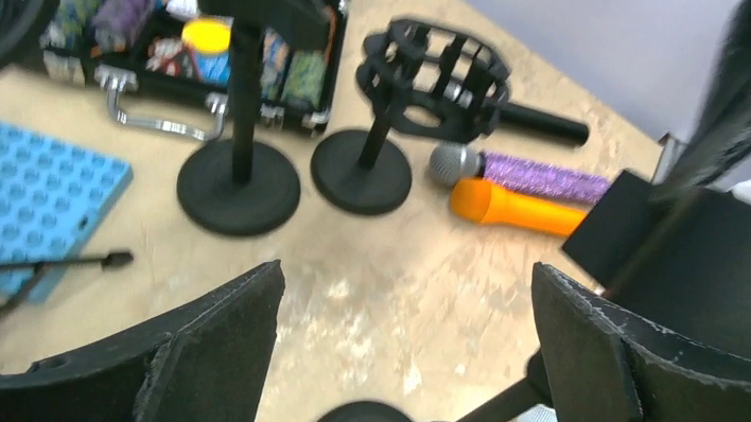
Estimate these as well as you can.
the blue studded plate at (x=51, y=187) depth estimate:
35.9 cm
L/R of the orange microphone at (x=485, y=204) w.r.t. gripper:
right
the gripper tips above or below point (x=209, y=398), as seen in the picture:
above
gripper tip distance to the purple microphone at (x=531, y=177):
41.0 cm
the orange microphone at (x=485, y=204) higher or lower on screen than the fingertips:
higher
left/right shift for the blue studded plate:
29.5 cm to the left
